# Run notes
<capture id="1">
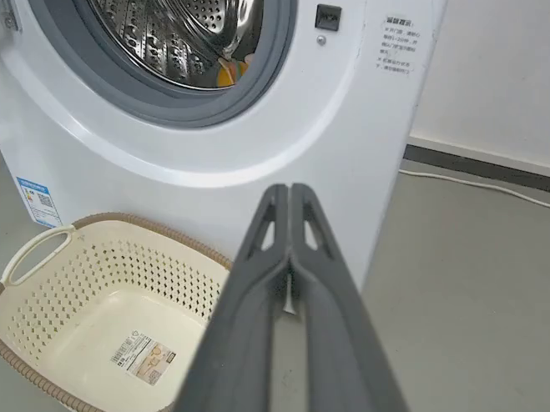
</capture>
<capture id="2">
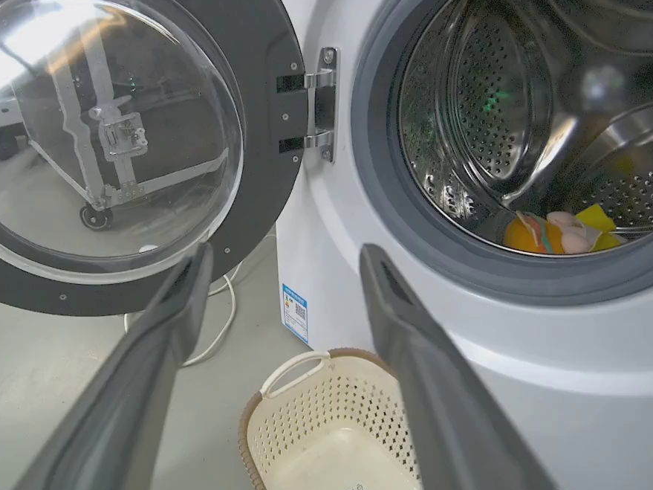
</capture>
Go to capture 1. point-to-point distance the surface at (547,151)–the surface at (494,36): 290 mm
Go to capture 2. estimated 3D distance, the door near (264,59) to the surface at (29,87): 226 mm
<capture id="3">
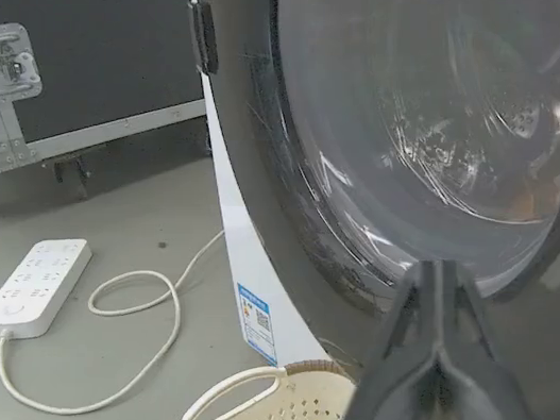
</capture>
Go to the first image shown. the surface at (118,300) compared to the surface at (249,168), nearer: the surface at (249,168)
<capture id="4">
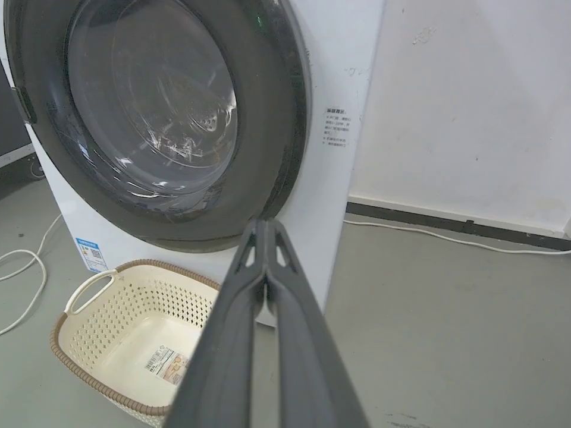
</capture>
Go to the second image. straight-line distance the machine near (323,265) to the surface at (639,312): 362 mm
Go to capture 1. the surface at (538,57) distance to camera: 766 mm
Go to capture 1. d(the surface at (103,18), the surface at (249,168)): 308 mm
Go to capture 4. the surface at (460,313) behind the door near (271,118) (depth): 383 mm
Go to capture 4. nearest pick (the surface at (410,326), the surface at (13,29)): the surface at (13,29)
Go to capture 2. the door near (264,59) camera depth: 382 mm
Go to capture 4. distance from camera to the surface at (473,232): 957 mm
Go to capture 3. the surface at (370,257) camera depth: 457 mm
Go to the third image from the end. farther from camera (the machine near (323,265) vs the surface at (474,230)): the surface at (474,230)
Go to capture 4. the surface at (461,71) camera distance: 751 mm
